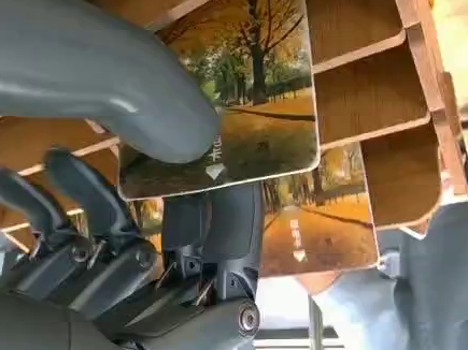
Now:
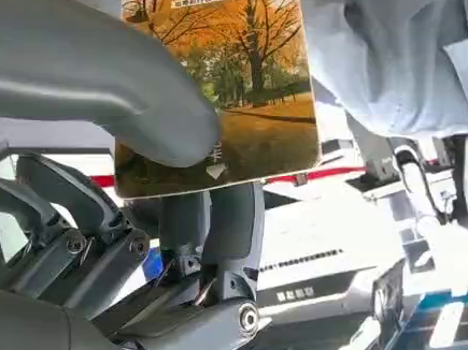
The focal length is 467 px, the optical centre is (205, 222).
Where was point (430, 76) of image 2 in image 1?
out of view
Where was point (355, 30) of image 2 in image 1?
[403, 312]
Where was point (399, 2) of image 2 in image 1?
[453, 301]
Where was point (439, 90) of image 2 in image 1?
out of view
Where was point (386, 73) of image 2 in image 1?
out of view
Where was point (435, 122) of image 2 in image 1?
out of view
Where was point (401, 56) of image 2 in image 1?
out of view
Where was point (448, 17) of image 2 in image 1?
out of view
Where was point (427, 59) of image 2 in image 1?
out of view
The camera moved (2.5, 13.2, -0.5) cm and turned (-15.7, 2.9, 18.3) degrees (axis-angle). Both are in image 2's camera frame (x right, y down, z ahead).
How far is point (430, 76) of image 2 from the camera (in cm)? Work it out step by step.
In image 1: out of view, so can't triangulate
Depth ≈ 63.0 cm
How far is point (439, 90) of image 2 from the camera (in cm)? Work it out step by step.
In image 1: out of view, so can't triangulate
Depth ≈ 63.7 cm
